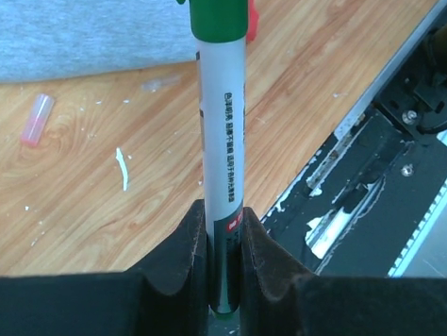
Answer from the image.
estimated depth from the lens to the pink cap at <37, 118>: 27.0 centimetres.
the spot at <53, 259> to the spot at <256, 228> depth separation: 15.1 centimetres.
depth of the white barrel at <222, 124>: 8.7 centimetres.
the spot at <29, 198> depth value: 26.9 centimetres.
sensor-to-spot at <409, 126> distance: 34.4 centimetres.
